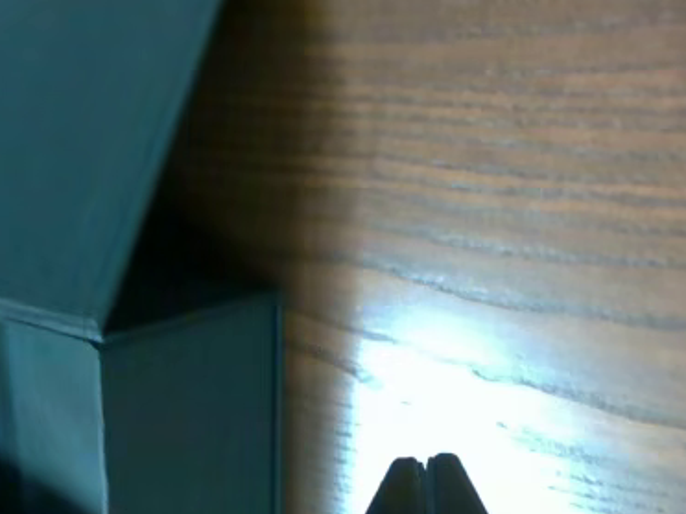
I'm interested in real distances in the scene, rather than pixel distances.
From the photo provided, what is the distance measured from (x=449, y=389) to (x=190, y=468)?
9.2 cm

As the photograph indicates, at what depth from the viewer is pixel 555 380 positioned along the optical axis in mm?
183

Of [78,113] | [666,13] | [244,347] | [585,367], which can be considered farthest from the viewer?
[244,347]

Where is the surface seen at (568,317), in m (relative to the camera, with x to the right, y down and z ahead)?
(0.070, 0.019, 0.178)

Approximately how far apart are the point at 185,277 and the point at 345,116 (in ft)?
0.279

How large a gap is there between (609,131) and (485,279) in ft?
0.192

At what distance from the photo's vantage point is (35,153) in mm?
203

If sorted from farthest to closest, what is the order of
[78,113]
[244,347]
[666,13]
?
[244,347]
[78,113]
[666,13]

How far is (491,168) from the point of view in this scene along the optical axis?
0.185 metres

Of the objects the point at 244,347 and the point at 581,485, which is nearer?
the point at 581,485

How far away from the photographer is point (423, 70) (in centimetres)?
19.2

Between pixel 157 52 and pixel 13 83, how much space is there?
6.0cm

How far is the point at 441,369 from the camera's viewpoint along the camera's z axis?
20.3cm

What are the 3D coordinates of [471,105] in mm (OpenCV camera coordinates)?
(41, -47, 186)

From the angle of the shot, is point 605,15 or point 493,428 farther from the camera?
point 493,428

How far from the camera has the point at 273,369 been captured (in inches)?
9.31

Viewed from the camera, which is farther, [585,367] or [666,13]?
[585,367]

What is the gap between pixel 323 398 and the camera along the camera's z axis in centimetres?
23.0

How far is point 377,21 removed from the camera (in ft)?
0.650

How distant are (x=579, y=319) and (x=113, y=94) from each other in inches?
6.32

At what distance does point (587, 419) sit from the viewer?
0.179 meters

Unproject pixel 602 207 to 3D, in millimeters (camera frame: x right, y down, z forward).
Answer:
(77, -15, 169)

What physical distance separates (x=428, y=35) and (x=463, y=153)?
1.52 inches
